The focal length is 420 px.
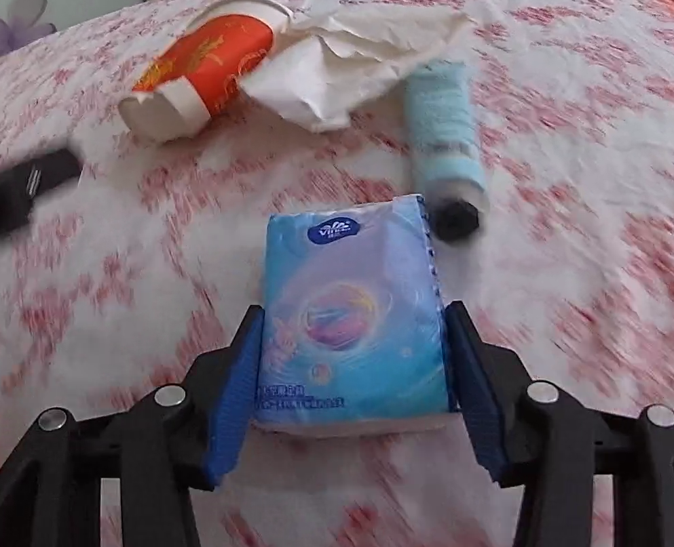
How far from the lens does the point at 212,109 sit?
18.0cm

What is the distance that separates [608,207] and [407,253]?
3.61 inches

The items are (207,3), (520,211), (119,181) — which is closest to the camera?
(520,211)

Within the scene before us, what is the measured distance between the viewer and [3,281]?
0.572 ft

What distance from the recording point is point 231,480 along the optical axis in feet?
0.373

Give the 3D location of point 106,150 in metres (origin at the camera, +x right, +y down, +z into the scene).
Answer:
(-0.139, -0.068, 0.215)

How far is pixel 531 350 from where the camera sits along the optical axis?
0.119 m

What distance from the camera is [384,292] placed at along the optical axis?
0.361 ft

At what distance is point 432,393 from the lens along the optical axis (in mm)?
97

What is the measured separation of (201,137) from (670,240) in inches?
8.74

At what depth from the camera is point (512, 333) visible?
123mm

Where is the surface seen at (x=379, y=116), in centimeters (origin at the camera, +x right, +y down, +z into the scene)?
(2.0, -7.4, 18.6)

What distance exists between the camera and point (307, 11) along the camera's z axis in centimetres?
26.4

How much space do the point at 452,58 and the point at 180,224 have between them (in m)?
0.168

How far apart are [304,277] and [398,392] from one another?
4.1 cm

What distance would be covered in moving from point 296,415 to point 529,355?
0.071 m

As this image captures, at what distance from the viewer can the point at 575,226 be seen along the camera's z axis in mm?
137

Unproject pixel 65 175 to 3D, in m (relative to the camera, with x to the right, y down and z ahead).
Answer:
(-0.108, -0.034, 0.137)

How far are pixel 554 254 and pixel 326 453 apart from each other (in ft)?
0.328

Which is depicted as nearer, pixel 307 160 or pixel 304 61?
pixel 304 61

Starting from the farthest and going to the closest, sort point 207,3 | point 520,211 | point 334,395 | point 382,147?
point 207,3, point 382,147, point 520,211, point 334,395

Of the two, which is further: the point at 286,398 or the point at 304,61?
the point at 304,61
